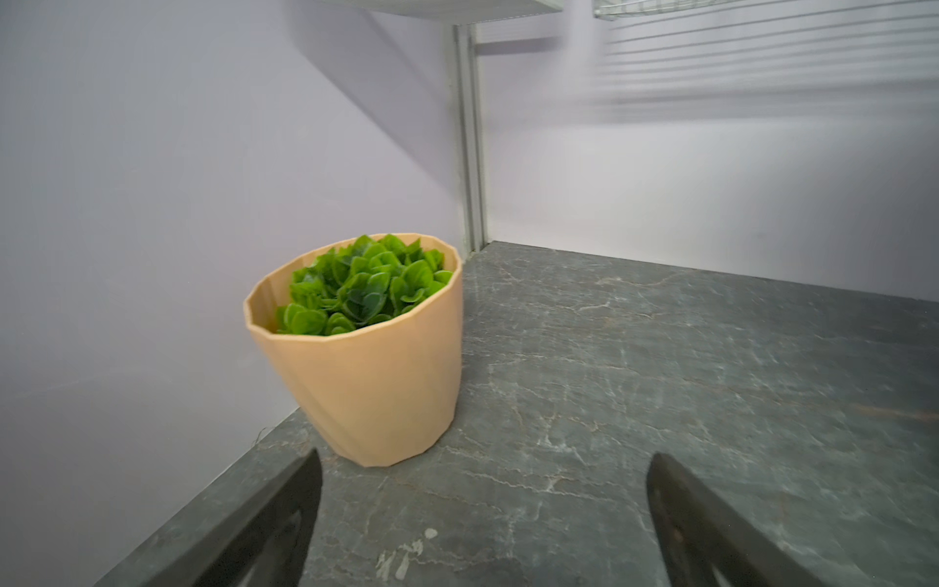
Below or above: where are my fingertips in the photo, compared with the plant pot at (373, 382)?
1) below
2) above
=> 1) below
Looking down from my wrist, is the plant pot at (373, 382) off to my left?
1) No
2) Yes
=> 2) Yes
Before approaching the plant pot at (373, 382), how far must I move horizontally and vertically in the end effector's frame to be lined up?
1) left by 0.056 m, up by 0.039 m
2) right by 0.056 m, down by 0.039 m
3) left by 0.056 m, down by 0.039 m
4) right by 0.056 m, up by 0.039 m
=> 3) left by 0.056 m, down by 0.039 m
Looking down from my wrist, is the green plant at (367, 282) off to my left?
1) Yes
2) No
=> 1) Yes
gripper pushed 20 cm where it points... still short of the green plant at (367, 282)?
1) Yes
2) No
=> 2) No
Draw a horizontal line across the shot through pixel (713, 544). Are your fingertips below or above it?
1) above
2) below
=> 1) above
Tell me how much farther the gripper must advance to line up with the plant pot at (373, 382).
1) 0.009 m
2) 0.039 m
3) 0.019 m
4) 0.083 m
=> 4) 0.083 m
